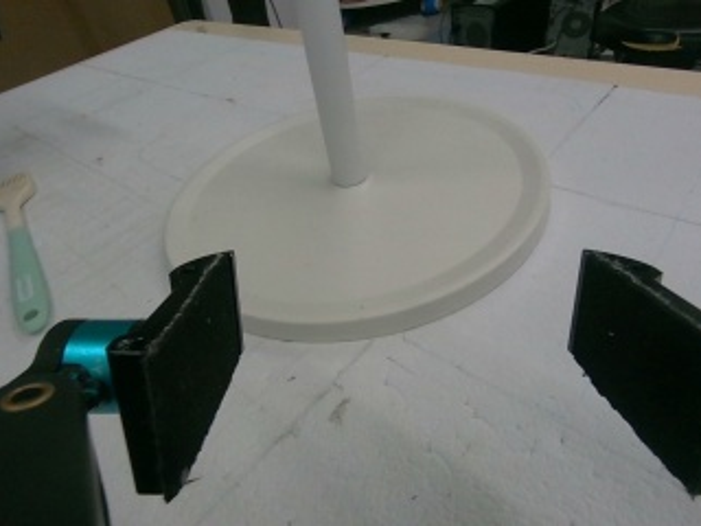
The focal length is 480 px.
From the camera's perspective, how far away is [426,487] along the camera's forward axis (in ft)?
0.47

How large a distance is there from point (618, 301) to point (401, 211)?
15.4cm

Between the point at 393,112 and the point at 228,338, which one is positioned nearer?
the point at 228,338

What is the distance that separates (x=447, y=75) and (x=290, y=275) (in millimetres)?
251

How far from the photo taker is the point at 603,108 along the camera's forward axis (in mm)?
299

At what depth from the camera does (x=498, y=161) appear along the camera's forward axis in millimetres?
251

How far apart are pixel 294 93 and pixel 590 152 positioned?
244 mm

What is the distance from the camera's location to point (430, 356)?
0.592ft

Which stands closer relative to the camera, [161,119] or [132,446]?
[132,446]

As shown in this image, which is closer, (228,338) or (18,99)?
(228,338)

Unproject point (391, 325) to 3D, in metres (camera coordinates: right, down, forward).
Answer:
(0.016, 0.025, 0.189)

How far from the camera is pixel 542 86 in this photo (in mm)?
339

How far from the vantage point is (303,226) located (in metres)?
0.24

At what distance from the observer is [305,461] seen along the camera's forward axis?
0.517 ft

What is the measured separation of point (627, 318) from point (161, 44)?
2.186 ft

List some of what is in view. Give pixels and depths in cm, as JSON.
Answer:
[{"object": "white stand", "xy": [353, 207], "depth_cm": 24.3}]

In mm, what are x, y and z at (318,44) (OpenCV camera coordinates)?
(-14, -97, 210)

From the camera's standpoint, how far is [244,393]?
182mm
